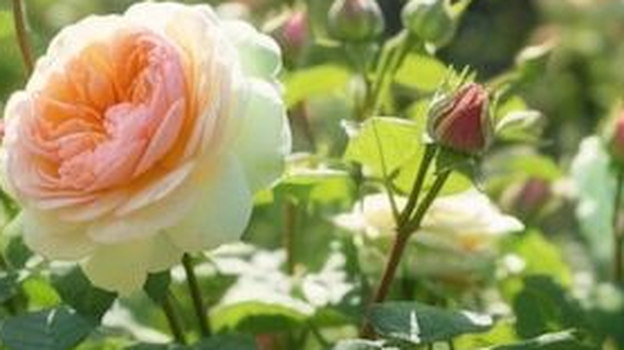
Operator: How much distance separates the camera from the white flower at pixel (144, 140), in cm?
Robot: 67.3 cm
Operator: what depth is the spot at (366, 39) at
In cm, please.
Robot: 70.4 cm
Operator: If I drew a straight line from the spot at (366, 39) to the white flower at pixel (144, 140), how long would it be, in cm?
Robot: 8.3 cm
Operator: I'd like the distance from the camera to the spot at (445, 133). In cm, please.
Robot: 67.7 cm
Operator: What's the range from the camera to the spot at (571, 182), in cm?
Robot: 71.5 cm
Operator: Depth of the spot at (212, 171) from the viewer, in cm?
Robot: 67.5 cm
